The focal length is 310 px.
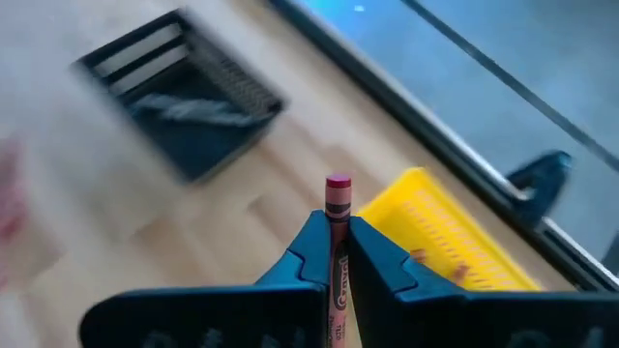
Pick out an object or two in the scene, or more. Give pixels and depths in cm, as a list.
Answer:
- reddish-pink crayon (338,209): 10.2 cm

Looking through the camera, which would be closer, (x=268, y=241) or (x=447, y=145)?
(x=268, y=241)

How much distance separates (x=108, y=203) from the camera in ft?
0.908

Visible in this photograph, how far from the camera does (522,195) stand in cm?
31.2

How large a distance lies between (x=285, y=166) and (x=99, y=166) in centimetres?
17.3

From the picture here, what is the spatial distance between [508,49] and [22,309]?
207.7cm

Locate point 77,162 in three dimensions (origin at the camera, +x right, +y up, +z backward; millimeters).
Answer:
(-220, 11, -288)

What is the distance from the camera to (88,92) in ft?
1.040

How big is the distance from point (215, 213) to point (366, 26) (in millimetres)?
1590

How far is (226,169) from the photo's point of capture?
11.94 inches

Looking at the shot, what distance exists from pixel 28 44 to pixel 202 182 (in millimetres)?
248

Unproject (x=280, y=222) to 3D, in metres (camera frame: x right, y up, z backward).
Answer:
(-0.032, -0.045, -0.290)

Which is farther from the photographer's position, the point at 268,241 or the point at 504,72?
the point at 504,72

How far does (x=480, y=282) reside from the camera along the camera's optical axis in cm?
27.5

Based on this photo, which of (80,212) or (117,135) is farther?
(117,135)

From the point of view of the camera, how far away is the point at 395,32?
5.324 ft

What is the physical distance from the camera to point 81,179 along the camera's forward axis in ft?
0.926

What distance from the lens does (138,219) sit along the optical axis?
0.275 metres
